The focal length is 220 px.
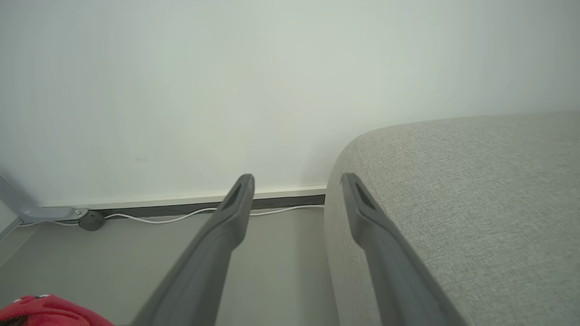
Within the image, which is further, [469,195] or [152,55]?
[152,55]

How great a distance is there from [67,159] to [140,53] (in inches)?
13.67

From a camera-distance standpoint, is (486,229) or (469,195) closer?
(486,229)

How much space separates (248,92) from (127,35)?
226 mm

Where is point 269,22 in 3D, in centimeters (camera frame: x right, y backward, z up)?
(-3.5, -37.6, 23.6)

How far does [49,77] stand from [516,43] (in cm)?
89.8

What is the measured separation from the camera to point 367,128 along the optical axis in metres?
0.506

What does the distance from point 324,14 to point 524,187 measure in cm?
35.9

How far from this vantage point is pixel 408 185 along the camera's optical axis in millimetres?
223

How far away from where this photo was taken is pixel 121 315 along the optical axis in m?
0.423

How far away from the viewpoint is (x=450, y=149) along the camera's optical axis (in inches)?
9.66

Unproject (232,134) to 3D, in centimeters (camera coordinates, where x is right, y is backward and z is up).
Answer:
(-12.9, -50.1, 6.0)

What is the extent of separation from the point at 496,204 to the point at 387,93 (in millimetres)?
333

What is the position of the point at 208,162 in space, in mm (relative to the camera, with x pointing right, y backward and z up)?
(-198, -542, -2)

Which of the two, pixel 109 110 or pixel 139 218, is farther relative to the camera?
pixel 139 218

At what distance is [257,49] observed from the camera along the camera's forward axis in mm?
401

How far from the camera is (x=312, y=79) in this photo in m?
0.438

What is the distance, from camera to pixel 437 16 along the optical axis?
379 millimetres

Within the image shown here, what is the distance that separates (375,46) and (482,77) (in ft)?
0.801

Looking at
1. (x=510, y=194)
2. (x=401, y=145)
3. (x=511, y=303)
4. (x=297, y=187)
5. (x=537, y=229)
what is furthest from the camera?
(x=297, y=187)

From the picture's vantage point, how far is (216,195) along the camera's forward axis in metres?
0.593

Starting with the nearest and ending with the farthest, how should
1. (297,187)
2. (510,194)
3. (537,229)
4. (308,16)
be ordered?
1. (537,229)
2. (510,194)
3. (308,16)
4. (297,187)

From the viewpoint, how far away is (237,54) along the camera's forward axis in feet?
1.325
